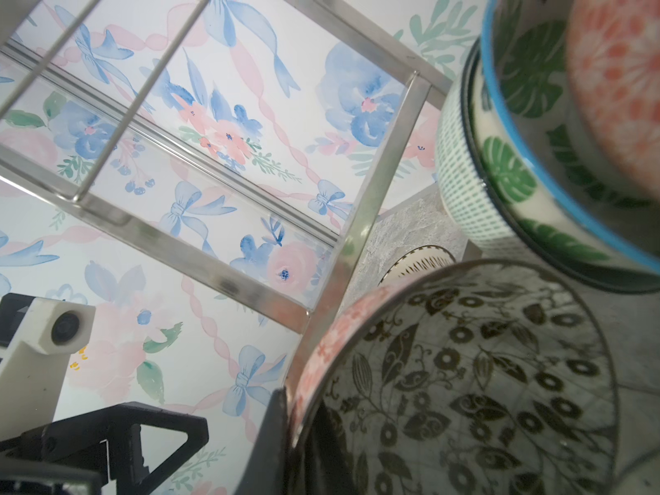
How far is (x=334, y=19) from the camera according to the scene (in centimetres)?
16.3

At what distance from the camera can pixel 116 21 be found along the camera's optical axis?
1.368 ft

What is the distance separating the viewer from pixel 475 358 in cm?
12.6

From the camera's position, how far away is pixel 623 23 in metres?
0.068

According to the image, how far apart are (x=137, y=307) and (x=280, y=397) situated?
0.631m

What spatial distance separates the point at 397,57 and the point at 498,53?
3.38 inches

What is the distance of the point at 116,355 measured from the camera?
0.524 meters

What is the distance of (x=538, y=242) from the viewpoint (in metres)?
0.102

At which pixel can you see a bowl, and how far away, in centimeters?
[458,385], 12.8 centimeters

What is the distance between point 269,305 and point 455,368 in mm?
85

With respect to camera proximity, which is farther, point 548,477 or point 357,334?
point 548,477

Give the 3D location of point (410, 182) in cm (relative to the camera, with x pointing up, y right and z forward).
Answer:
(10.1, 12.9, 48.1)

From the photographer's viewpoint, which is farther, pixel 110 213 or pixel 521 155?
pixel 110 213

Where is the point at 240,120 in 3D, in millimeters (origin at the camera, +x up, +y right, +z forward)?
(227, -175, 513)

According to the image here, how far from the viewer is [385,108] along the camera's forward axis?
0.383m

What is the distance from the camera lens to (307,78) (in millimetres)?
386

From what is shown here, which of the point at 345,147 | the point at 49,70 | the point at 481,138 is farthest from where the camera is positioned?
the point at 49,70

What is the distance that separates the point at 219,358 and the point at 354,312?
0.627 m
